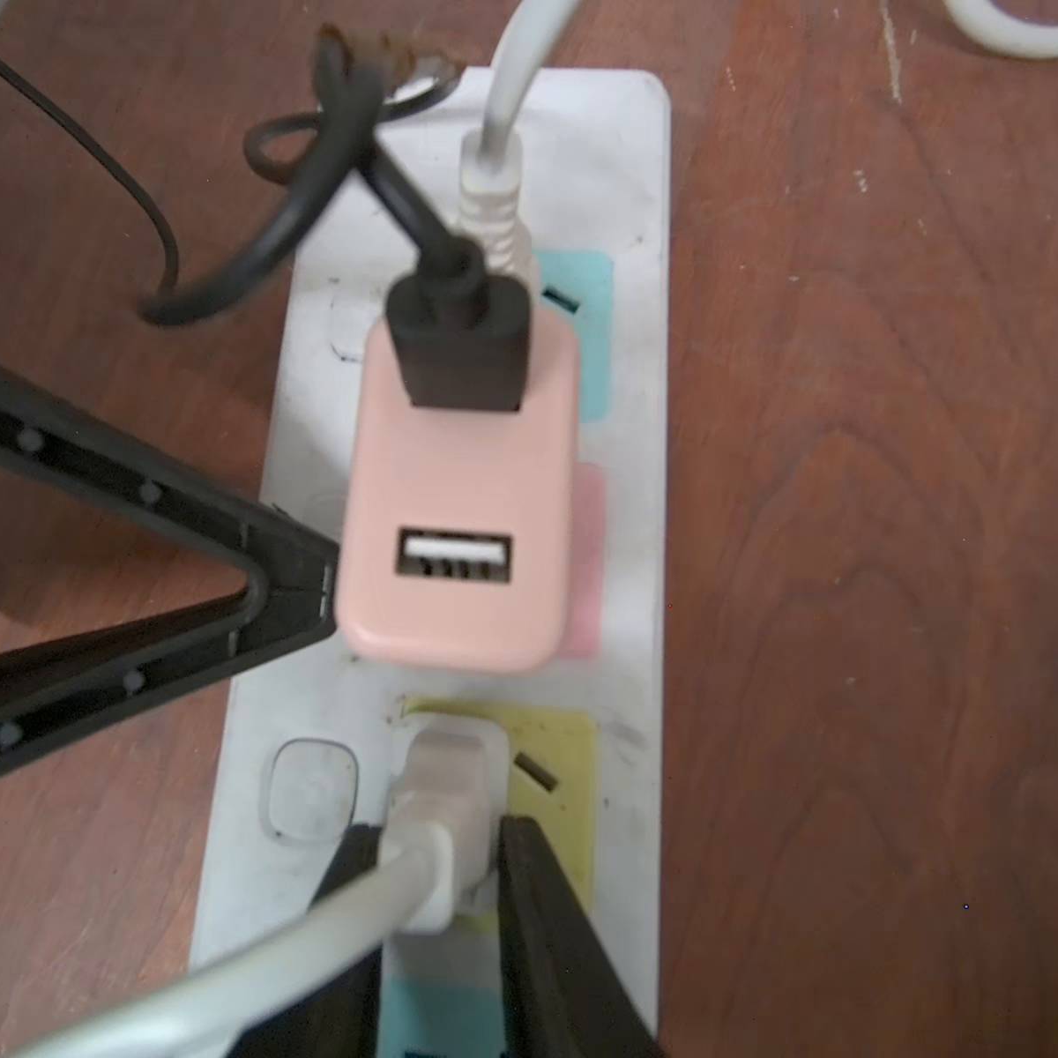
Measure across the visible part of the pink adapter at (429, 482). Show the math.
Actual size ~ 2.4 cm
Edge pixels: (351, 479), (572, 490)
Apparent size = sqrt((572 - 351)**2 + (490 - 479)**2) = 221 px
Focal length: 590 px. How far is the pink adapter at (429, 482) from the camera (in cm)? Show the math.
Depth = focal length * actual size / apparent size = 590 * 2.4 / 221 = 6.4 cm
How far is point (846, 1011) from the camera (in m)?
0.115
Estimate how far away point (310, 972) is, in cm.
5.6
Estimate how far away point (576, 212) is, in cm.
12.2
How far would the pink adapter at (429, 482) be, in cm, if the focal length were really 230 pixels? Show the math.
Depth = focal length * actual size / apparent size = 230 * 2.4 / 221 = 2.5 cm
